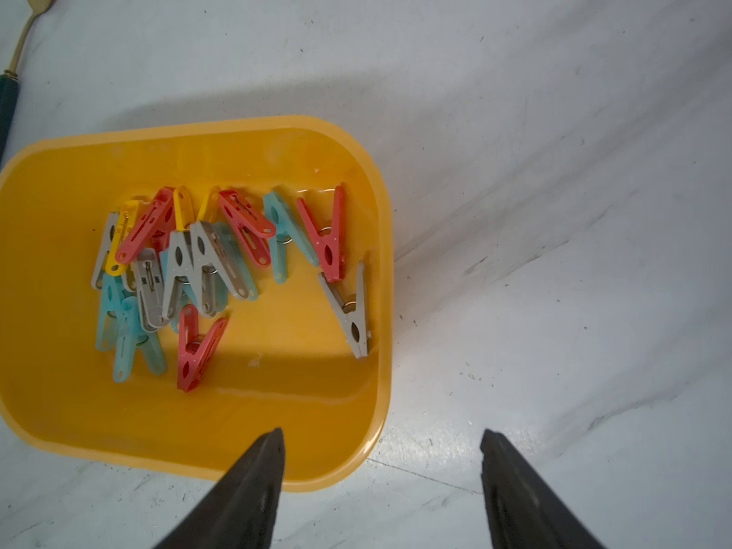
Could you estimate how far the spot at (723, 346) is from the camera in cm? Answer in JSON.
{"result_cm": 15.3}
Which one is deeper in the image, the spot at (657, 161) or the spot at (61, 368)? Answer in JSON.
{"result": "spot at (61, 368)"}
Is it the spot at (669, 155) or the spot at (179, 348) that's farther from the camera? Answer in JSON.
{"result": "spot at (179, 348)"}
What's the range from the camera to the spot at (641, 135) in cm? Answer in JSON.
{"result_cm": 16.3}
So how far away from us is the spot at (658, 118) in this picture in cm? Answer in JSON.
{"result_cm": 16.0}
